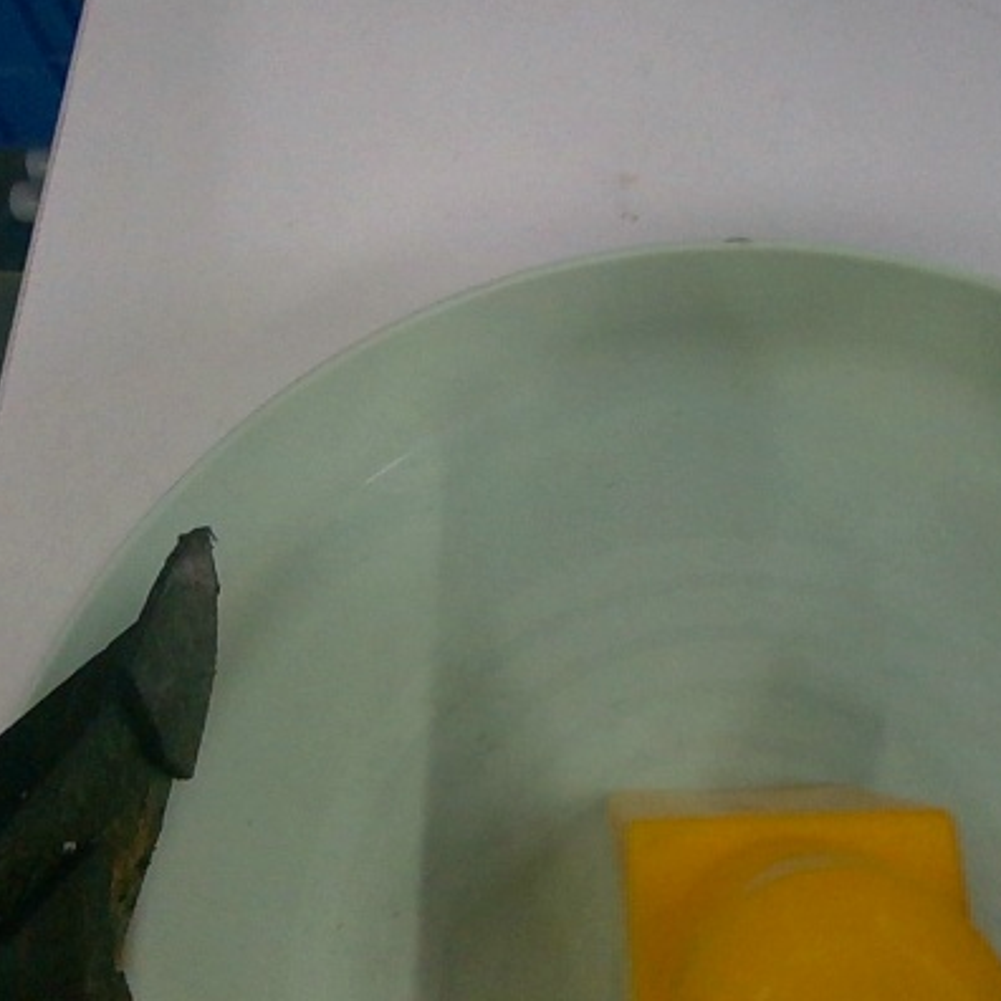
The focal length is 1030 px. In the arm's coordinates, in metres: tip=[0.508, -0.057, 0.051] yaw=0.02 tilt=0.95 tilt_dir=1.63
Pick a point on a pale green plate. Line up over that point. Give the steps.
Pale green plate: at (709, 514)
Where the gripper would land: (618, 698)
Gap right in the image ≈ 0.013 m
Gap up in the image ≈ 0.024 m
Image right, in the arm's axes = (cos(yaw), sin(yaw)) = (cos(0.02), sin(0.02)) = (1.000, 0.020)
Image up, in the arm's axes = (-sin(yaw), cos(yaw)) = (-0.020, 1.000)
Move = gap right × image right + gap up × image up = 0.013 × (1.000, 0.020) + 0.024 × (-0.020, 1.000) = (0.013, 0.024) m
Goal = tip + move = (0.508, -0.057) + (0.013, 0.024) = (0.521, -0.033) m
Length of the move = √(0.013² + 0.024²) = 0.027 m
Already lined up (within 0.02 m)? 0.027 ≥ 0.02, so no
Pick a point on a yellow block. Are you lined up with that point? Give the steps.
Yellow block: at (805, 893)
Where the gripper would land: (618, 698)
Gap right in the image ≈ 0.015 m
Gap up in the image ≈ -0.023 m
Image right, in the arm's axes = (cos(yaw), sin(yaw)) = (cos(0.02), sin(0.02)) = (1.000, 0.020)
Image up, in the arm's axes = (-sin(yaw), cos(yaw)) = (-0.020, 1.000)
Move = gap right × image right + gap up × image up = 0.015 × (1.000, 0.020) + (-0.023) × (-0.020, 1.000) = (0.015, -0.023) m
Goal = tip + move = (0.508, -0.057) + (0.015, -0.023) = (0.523, -0.080) m
Length of the move = √(0.015² + (-0.023)²) = 0.027 m
Lined up (within 0.02 m)? 0.027 ≥ 0.02, so no
